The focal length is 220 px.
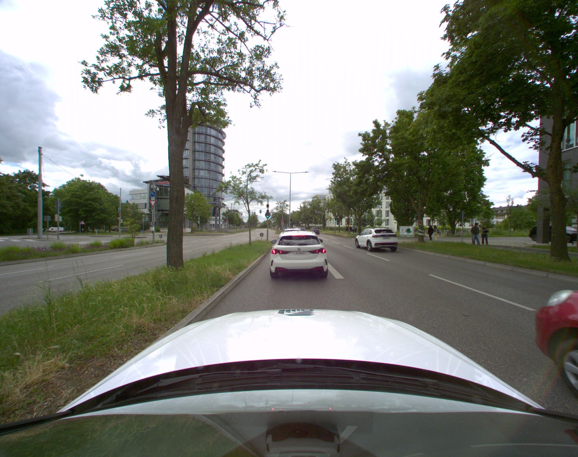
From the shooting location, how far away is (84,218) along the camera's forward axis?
48506mm

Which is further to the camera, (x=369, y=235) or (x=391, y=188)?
(x=391, y=188)

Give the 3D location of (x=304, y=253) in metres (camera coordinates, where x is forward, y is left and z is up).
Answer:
(6.36, -0.33, -0.76)

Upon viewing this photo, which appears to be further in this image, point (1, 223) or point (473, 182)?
point (1, 223)

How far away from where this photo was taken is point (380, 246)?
1265 centimetres

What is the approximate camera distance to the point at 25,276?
24.9 feet

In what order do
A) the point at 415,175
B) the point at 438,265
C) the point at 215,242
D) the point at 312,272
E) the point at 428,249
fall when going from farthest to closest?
the point at 215,242, the point at 415,175, the point at 428,249, the point at 438,265, the point at 312,272

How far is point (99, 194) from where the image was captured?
49302mm

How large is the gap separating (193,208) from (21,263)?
4187 cm

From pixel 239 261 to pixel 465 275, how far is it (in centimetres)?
789

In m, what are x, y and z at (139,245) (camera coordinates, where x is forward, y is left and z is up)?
(19.34, 13.78, -1.62)

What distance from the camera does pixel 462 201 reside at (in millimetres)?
29396

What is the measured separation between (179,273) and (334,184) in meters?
30.2

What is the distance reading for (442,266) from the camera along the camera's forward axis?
824 cm

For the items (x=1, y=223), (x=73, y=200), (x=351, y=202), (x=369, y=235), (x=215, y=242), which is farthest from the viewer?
(x=1, y=223)

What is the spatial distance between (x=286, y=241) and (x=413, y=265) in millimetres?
5530

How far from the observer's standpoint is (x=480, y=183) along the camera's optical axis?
27.8 m

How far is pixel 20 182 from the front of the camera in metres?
55.4

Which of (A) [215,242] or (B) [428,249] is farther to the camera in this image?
(A) [215,242]

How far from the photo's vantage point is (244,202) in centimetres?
1576

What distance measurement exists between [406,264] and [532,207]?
12380 millimetres

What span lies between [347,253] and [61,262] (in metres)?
15.2

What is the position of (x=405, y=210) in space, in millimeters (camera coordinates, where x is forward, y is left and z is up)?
(30137, -15719, 2358)
